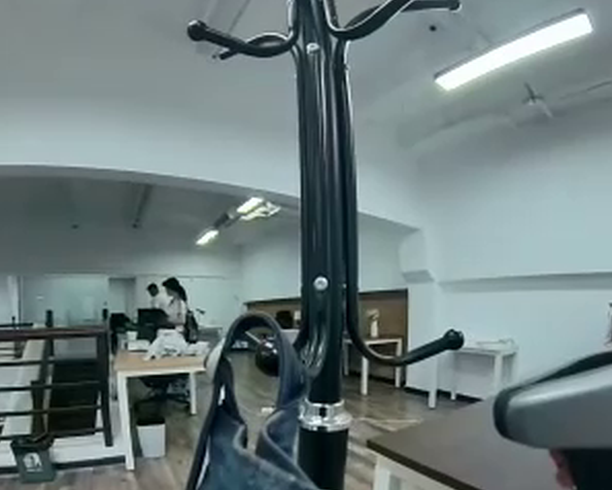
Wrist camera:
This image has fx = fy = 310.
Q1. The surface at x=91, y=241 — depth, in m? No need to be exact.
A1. roughly 3.8m

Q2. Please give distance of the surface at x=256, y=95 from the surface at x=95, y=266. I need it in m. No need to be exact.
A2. roughly 3.1m

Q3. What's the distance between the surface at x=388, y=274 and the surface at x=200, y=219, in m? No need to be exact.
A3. roughly 2.8m

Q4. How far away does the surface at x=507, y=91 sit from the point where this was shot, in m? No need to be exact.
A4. roughly 2.9m

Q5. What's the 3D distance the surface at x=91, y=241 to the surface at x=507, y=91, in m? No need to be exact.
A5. roughly 5.2m

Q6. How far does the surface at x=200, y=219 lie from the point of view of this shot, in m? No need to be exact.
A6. roughly 4.6m

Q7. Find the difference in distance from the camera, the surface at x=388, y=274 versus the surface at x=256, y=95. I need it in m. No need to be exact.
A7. roughly 1.3m

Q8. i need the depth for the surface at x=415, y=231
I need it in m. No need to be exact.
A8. roughly 3.9m

